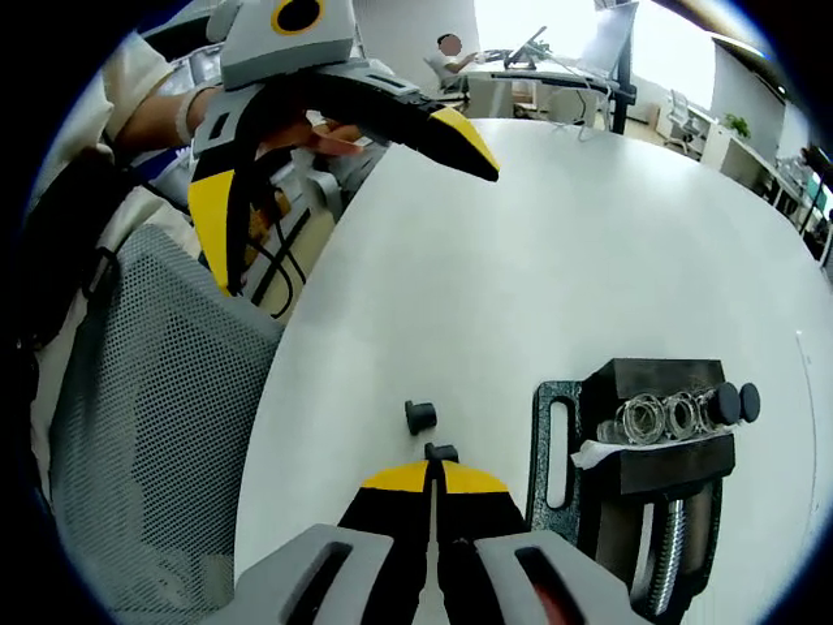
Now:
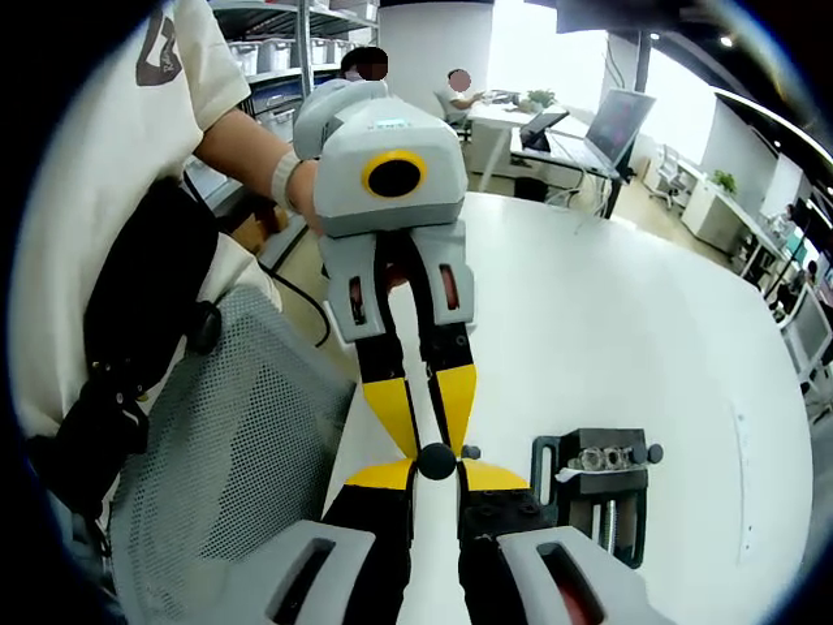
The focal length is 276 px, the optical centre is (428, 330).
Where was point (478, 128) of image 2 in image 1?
[473, 83]
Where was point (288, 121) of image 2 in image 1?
hidden
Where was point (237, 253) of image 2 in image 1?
[146, 198]
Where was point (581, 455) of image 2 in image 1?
[620, 412]
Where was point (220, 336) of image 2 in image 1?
[118, 284]
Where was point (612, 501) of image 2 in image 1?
[678, 502]
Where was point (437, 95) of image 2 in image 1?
[429, 62]
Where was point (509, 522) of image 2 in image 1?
on the gripper
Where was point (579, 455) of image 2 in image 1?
[618, 413]
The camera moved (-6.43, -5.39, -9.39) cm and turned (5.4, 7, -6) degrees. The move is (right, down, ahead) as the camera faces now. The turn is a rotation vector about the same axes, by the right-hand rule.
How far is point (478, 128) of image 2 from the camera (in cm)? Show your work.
Same point in image 1: (473, 83)
Lens distortion: too large to triangulate
Estimated depth ≈ 206.3 cm
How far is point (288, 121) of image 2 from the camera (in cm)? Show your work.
Same point in image 1: hidden, so can't triangulate
Estimated depth ≈ 116.2 cm
